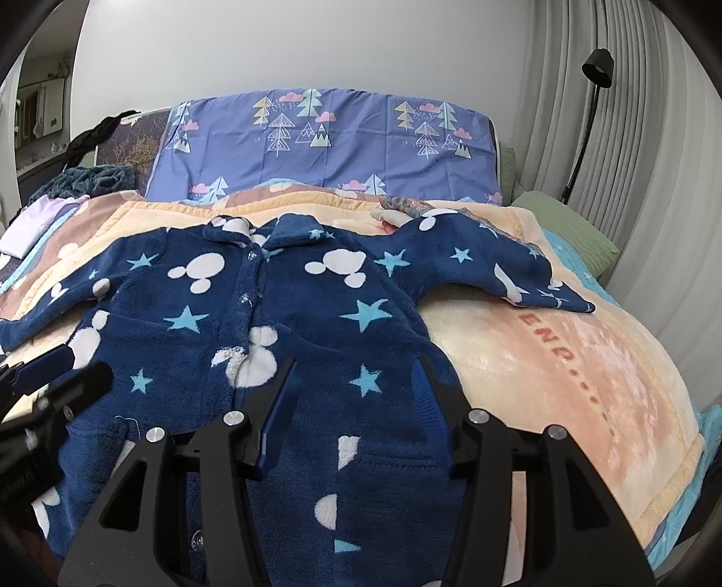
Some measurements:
Question: Please tell me the depth of the green pillow seen at column 568, row 226 as seen from the camera. Don't guess: give unknown if it isn't shown.
Answer: 75.2 cm or so.

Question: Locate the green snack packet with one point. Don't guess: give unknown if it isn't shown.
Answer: unknown

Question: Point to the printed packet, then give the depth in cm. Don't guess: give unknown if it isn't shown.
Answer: unknown

Question: I want the one farther from the camera, the peach blanket seen at column 542, row 361 or point column 504, row 295. Don't guess: give unknown if it isn't shown.
Answer: Point column 504, row 295, I'd say.

Question: What's the camera's distance to point column 325, row 256?
Answer: The depth is 37.2 cm.

